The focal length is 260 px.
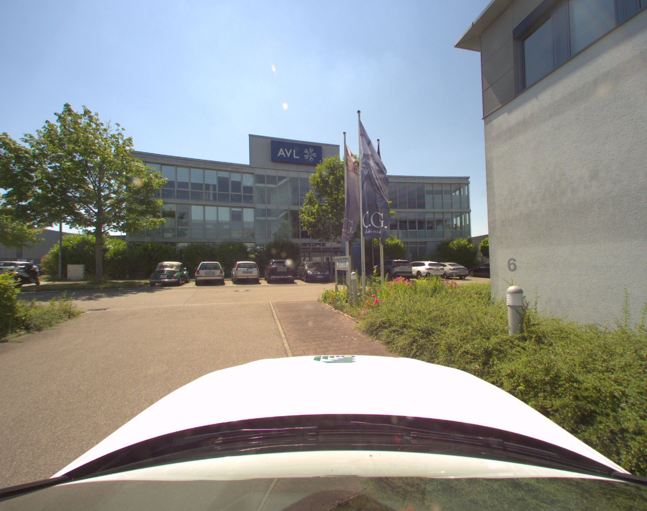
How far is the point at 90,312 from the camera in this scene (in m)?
8.01

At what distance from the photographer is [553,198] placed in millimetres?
6458

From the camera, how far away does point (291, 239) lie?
28264mm

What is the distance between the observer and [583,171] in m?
5.84

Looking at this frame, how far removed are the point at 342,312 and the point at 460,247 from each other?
24.3m

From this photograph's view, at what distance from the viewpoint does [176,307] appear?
8558 mm

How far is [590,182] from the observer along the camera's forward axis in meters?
5.68

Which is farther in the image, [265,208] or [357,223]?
[265,208]

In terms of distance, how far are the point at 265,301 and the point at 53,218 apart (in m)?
13.6

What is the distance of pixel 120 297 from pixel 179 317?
248 inches

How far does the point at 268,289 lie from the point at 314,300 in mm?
4702

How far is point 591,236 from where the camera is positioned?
5.70 m

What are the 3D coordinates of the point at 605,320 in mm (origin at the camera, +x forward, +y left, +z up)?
(5465, -6201, -1427)

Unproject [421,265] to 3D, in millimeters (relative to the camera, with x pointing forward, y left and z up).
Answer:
(20843, -8036, -831)

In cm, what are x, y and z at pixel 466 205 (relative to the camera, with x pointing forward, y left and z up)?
(3187, -1793, 617)

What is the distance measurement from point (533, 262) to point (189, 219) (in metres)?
26.2

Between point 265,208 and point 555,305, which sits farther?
point 265,208

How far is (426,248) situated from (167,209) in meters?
28.3

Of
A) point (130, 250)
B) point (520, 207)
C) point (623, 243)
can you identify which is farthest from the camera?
point (130, 250)

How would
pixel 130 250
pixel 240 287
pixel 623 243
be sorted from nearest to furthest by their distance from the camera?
pixel 623 243, pixel 240 287, pixel 130 250

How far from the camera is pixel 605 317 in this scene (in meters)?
5.49

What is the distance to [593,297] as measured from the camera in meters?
5.67

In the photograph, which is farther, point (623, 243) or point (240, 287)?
point (240, 287)
